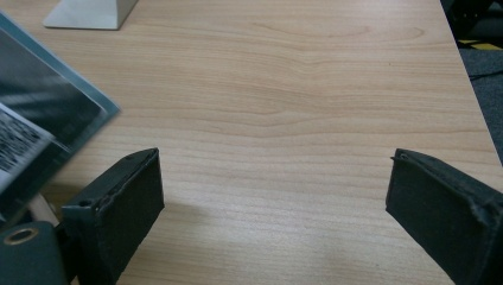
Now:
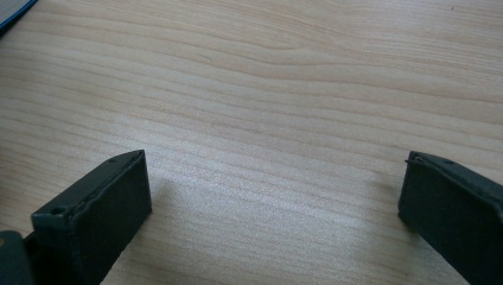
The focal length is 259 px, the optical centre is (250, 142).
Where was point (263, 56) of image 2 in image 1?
[258, 121]
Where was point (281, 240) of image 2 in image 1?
[290, 254]
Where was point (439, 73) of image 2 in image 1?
[385, 115]
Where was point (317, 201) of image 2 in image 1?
[310, 223]
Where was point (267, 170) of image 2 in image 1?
[273, 206]
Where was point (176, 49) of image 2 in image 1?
[194, 124]
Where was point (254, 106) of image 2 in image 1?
[257, 160]
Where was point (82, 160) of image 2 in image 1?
hidden
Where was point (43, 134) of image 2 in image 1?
hidden
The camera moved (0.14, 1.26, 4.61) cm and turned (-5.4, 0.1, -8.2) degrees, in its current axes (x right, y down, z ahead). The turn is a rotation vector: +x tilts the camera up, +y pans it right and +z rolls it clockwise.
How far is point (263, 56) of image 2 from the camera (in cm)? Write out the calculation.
Same point in image 1: (258, 121)
Lens distortion: small
Without the rotation = (258, 121) rotated by (5.4, -0.1, 8.2) degrees = (262, 98)
Shift in y = 98 - 56 = 42 px
Pixels from centre = 98 - 142 = -44 px
Depth = (focal length * move down - pixels from centre * move ahead) / shift = (259 * 1.26 - (-44) * 4.61) / 42 = (326.34 - (-202.84)) / 42 = 529.18 / 42 = 12.6 cm
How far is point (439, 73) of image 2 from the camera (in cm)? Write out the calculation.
Same point in image 1: (385, 115)
Lens distortion: small
Without the rotation = (385, 115) rotated by (5.4, -0.1, 8.2) degrees = (390, 110)
Shift in x = 390 - 439 = -49 px
Pixels from centre = 390 - 250 = 140 px
Depth = (focal length * move right - pixels from centre * move ahead) / shift = (259 * 0.14 - 140 * 4.61) / (-49) = (36.26 - 645.4) / (-49) = -609.14 / (-49) = 12.4 cm
